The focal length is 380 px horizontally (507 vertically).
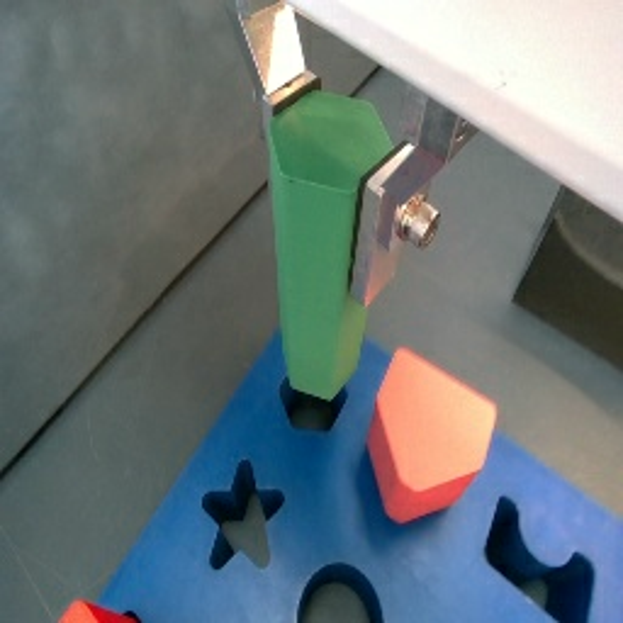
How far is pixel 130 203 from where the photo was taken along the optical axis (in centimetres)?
32.4

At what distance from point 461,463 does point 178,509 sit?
0.152m

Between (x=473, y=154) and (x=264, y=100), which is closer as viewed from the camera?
(x=264, y=100)

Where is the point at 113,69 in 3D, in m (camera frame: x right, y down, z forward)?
(-0.160, -0.154, 0.317)

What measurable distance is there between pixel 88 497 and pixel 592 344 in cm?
39.8

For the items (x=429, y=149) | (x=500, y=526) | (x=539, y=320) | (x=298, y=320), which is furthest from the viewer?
(x=539, y=320)

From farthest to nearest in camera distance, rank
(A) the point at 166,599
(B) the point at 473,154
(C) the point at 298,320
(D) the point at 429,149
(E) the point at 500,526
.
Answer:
(B) the point at 473,154 → (E) the point at 500,526 → (A) the point at 166,599 → (C) the point at 298,320 → (D) the point at 429,149

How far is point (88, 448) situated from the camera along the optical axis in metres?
0.283

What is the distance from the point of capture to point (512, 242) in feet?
1.215

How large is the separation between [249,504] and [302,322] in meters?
0.143

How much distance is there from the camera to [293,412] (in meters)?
0.289

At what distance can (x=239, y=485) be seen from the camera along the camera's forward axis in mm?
235

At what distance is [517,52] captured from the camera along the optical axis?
6.4 cm

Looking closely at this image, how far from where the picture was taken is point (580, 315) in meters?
0.303

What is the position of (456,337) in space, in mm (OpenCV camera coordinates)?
(129, 15, 323)

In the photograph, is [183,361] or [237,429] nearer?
[237,429]

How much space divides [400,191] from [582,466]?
25.8 centimetres

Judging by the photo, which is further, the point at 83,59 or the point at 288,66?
the point at 83,59

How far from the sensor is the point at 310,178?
11.9 cm

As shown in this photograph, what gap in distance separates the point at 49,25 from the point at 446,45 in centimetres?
34.0

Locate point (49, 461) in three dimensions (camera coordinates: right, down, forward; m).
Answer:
(-0.188, 0.082, 0.279)

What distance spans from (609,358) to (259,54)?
33.0cm

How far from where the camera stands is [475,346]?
318mm
